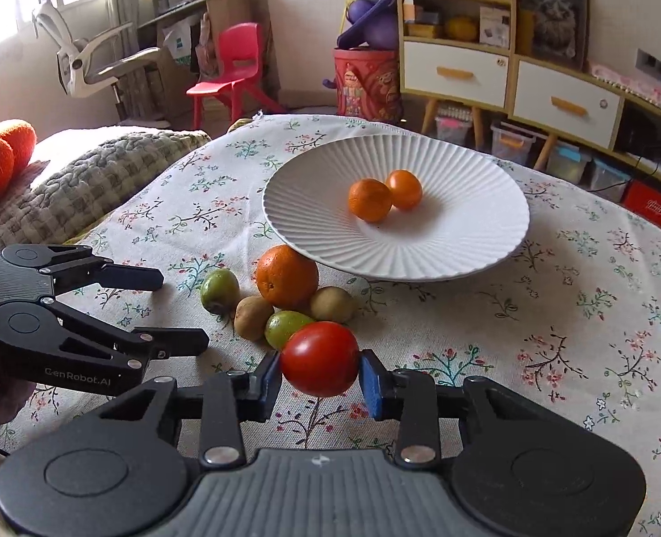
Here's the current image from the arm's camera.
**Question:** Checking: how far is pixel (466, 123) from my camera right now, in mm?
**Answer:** 1042mm

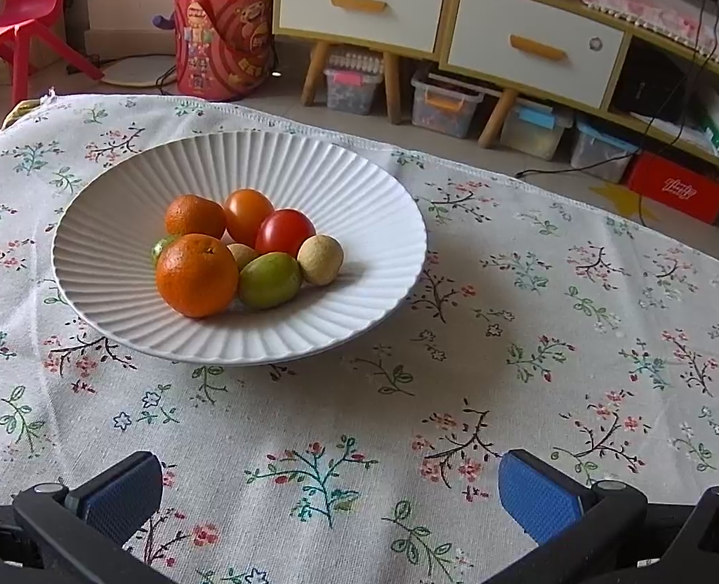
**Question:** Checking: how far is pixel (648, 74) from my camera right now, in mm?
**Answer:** 990mm

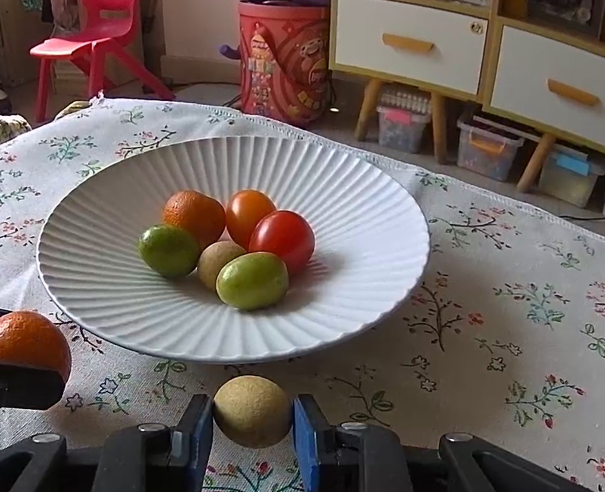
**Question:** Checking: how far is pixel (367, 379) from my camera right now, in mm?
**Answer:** 220mm

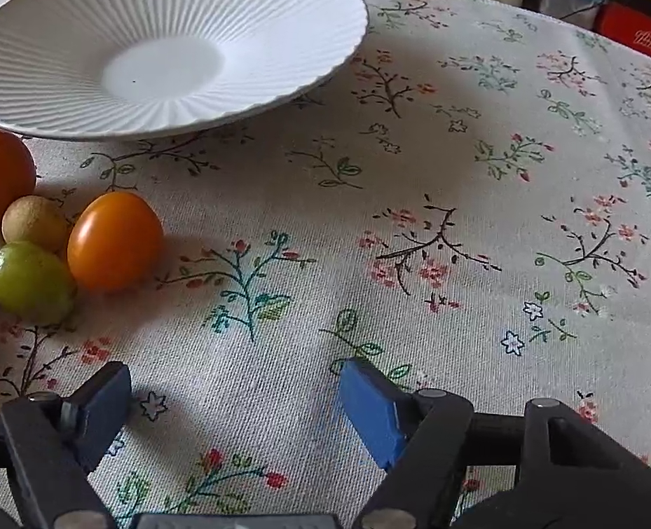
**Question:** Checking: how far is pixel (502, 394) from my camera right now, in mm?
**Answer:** 168mm

